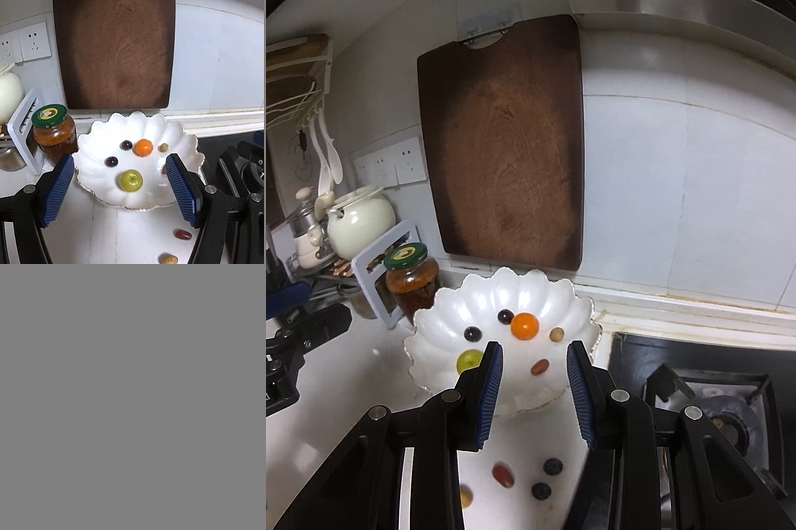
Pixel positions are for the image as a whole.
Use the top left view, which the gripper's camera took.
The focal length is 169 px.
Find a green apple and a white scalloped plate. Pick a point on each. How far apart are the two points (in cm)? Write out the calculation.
Green apple: at (131, 180), depth ≈ 30.6 cm
White scalloped plate: at (94, 145), depth ≈ 40.7 cm
Gap across the image ≈ 9.9 cm
Depth gap = 40.7 − 30.6 = 10.1 cm
Distance = √(gap across the image² + depth gap²) = √(9.9² + 10.1²) = 14.1 cm
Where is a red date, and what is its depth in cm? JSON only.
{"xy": [182, 234], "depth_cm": 23.0}
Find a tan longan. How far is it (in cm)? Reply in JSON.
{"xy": [163, 147], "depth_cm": 40.7}
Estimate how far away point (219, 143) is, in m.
0.425
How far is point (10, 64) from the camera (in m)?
0.330
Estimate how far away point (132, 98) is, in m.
0.417
